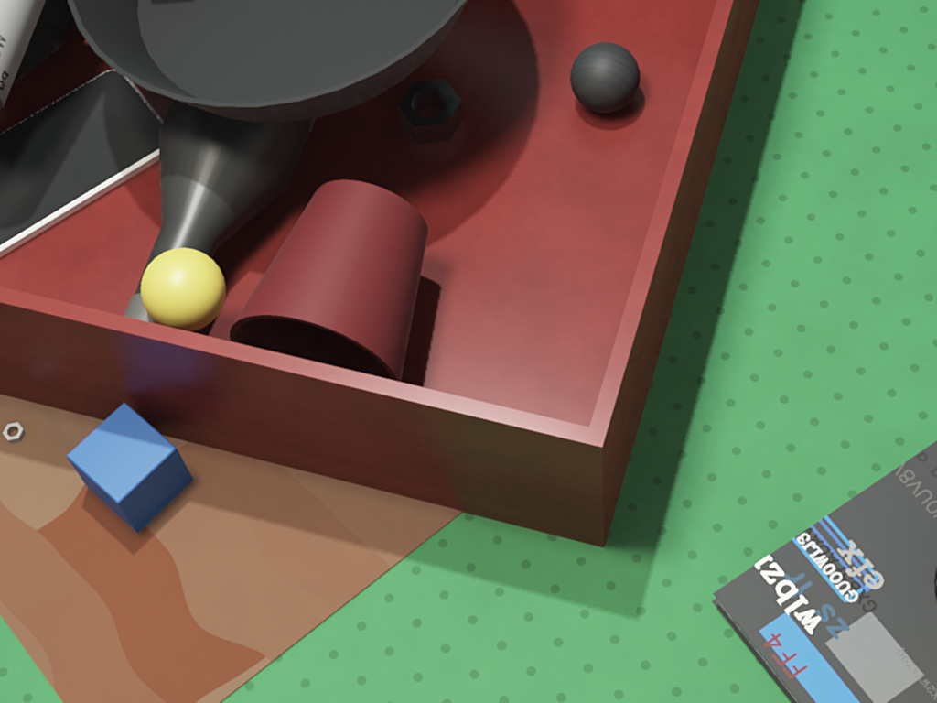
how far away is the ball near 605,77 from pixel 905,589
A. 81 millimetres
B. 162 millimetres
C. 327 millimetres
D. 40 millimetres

C

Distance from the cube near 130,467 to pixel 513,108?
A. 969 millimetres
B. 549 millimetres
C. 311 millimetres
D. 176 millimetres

C

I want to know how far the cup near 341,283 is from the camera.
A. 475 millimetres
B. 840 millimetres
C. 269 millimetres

B

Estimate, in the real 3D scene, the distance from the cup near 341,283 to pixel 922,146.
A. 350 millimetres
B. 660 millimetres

A

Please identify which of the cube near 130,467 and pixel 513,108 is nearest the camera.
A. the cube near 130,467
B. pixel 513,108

A

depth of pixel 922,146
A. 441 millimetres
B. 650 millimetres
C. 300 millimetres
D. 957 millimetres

D

